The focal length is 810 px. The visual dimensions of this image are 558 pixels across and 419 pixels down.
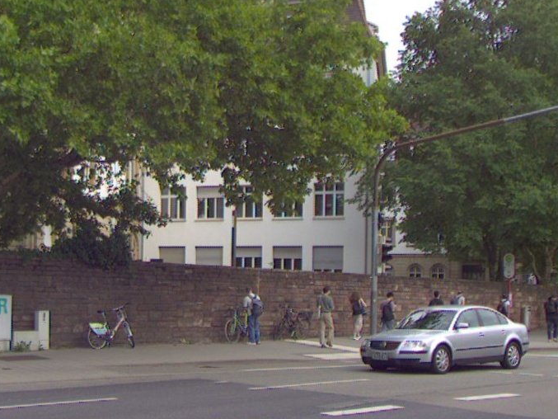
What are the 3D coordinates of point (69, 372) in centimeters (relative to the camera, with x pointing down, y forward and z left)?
(279, 1400, 371)

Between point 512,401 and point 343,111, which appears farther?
point 343,111

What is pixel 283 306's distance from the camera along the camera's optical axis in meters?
27.9

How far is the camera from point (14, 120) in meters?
13.9

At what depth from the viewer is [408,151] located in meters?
43.8

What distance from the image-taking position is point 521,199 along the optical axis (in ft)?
120

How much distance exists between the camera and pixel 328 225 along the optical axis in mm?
48087

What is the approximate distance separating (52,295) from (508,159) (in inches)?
941

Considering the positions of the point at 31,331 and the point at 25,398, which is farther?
the point at 31,331

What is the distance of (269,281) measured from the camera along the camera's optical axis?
90.2 ft

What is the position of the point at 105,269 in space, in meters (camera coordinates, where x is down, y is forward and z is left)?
(1.55, 21.97, 4.78)

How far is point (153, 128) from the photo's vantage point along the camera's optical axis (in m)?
16.3

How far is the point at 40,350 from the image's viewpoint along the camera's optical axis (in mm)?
17119

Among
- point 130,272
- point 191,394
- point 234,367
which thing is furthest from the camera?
point 130,272

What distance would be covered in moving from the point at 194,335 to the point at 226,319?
2.35 m

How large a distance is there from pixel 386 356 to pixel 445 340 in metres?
1.61

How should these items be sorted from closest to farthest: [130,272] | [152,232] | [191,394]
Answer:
[191,394], [130,272], [152,232]

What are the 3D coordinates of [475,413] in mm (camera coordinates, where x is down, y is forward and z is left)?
(2351, 10206, -2296)

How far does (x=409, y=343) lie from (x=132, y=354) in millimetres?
6053

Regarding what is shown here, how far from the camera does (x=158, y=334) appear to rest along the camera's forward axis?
22.9m

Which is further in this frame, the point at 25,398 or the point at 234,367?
the point at 234,367

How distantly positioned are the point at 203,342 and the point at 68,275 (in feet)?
13.1

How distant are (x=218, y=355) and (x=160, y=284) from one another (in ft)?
16.7
